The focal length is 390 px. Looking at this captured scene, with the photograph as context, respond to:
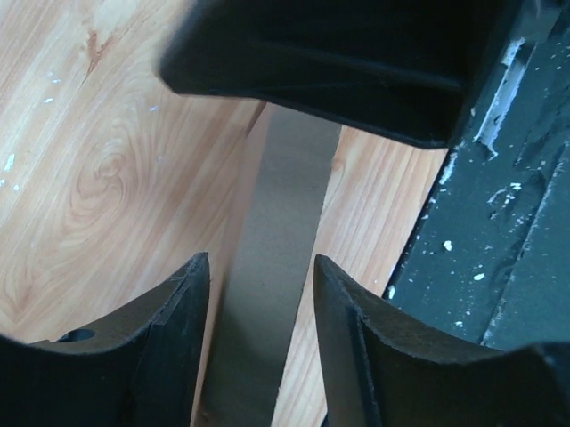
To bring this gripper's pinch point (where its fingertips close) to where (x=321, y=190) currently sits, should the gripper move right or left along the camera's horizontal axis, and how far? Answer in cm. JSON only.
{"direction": "right", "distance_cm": 2.1}

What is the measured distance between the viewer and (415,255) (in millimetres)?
225

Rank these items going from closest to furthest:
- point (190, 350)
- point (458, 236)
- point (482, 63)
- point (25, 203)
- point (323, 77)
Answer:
point (482, 63)
point (323, 77)
point (190, 350)
point (25, 203)
point (458, 236)

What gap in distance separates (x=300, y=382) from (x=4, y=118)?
0.689 feet

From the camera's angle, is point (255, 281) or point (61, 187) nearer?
point (255, 281)

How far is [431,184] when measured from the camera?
0.23 meters

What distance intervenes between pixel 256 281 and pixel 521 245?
0.19 metres

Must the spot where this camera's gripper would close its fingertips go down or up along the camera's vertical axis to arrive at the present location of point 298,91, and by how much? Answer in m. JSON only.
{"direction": "up", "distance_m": 0.049}

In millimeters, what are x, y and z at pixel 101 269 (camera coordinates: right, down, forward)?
(-96, 29, 195)

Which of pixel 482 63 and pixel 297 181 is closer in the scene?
pixel 482 63

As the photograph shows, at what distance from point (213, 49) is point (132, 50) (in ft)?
0.49

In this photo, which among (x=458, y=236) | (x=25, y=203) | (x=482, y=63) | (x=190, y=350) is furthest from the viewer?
(x=458, y=236)

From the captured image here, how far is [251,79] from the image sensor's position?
0.299 feet

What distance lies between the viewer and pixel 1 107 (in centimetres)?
19.0

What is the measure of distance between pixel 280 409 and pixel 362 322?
0.490ft

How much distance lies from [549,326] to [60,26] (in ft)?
1.06

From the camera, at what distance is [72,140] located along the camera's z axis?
195mm

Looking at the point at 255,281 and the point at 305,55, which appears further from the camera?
the point at 255,281

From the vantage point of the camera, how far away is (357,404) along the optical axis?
0.08 meters

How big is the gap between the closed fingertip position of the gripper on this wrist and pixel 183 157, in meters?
0.09

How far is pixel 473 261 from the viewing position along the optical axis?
0.757 ft

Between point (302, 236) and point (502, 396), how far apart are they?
0.275ft

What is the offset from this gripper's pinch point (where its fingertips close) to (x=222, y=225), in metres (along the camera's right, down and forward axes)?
(-0.025, -0.012, 0.059)

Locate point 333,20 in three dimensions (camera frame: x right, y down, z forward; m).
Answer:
(0.009, -0.037, 0.074)

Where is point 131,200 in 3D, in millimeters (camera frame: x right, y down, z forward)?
(-81, -7, 199)

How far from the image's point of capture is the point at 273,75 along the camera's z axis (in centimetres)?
8.9

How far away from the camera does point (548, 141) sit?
9.56 inches
